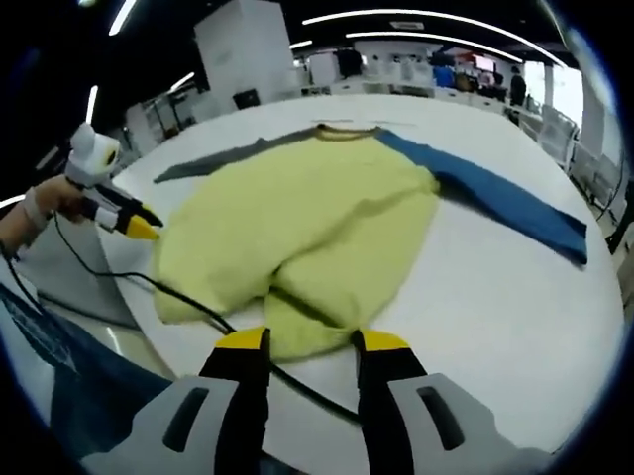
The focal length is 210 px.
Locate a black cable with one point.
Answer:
[189,300]

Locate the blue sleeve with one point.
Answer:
(495, 198)

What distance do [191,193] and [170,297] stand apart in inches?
9.22

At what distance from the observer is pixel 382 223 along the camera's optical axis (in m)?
0.183

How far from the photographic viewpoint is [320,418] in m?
0.086

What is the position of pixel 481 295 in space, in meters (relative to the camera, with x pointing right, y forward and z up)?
(0.127, 0.116, -0.042)

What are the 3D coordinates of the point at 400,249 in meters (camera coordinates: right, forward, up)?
(0.071, 0.159, -0.009)

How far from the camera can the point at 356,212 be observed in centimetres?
19.6

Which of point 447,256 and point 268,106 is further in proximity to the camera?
point 268,106

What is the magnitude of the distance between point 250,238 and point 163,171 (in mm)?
571

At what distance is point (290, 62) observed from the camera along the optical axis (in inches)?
96.54

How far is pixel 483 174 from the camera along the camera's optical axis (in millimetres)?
218

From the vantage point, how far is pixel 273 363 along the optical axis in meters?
0.114

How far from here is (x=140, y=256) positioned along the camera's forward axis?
8.78 inches

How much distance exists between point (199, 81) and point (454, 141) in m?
3.863

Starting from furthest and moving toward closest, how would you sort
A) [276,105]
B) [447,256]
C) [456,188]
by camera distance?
[276,105] → [456,188] → [447,256]

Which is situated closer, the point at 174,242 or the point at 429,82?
the point at 174,242

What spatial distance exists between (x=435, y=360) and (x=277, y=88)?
331.8 cm

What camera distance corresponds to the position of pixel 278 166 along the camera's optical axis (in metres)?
0.305
